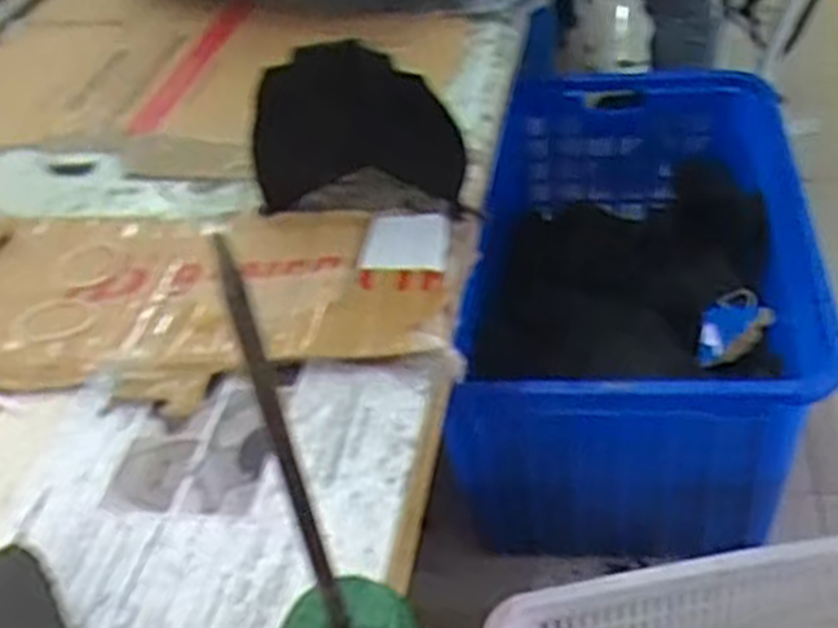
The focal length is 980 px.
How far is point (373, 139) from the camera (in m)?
0.68
